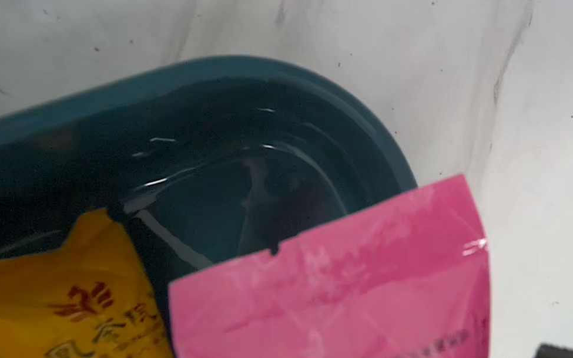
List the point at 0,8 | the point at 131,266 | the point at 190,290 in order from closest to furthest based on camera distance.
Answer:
1. the point at 190,290
2. the point at 131,266
3. the point at 0,8

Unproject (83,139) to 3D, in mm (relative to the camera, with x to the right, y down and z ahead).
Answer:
(-46, -8, 115)

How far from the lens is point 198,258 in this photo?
0.549 ft

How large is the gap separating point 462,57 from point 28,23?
16.6 centimetres

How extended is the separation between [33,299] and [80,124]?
53 mm

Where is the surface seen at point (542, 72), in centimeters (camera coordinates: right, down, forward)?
(13.2, -5.3, 18.2)

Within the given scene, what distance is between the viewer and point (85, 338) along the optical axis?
126mm

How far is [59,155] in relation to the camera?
121 mm

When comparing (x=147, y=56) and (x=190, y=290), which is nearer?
(x=190, y=290)

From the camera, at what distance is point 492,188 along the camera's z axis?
0.182 m

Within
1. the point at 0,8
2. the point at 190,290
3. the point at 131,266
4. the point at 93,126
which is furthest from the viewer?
the point at 0,8

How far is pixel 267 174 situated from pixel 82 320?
7.4cm

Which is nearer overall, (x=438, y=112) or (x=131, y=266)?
(x=131, y=266)

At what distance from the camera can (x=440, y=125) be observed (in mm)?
178

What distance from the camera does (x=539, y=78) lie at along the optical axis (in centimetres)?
18.2

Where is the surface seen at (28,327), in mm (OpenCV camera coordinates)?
(-63, 37, 122)

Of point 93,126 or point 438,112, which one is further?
point 438,112

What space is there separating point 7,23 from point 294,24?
93 millimetres

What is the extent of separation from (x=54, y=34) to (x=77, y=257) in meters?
0.075

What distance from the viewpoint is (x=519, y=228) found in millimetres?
184

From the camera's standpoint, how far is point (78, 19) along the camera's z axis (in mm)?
167

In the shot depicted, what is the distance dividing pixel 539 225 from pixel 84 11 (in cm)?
21.5

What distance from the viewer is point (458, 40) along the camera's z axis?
178 mm
